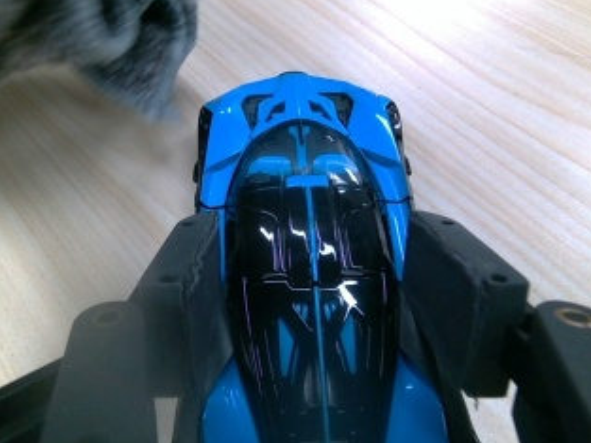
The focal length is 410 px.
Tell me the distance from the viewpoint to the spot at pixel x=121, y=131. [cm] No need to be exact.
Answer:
16 cm
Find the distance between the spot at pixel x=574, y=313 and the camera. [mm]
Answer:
65 mm
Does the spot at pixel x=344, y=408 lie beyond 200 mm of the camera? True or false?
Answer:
false
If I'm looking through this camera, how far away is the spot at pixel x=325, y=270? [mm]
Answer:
84 mm
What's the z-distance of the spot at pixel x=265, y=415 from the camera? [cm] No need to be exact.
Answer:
8 cm
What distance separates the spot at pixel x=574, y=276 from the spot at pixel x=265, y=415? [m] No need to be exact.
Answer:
0.11 m
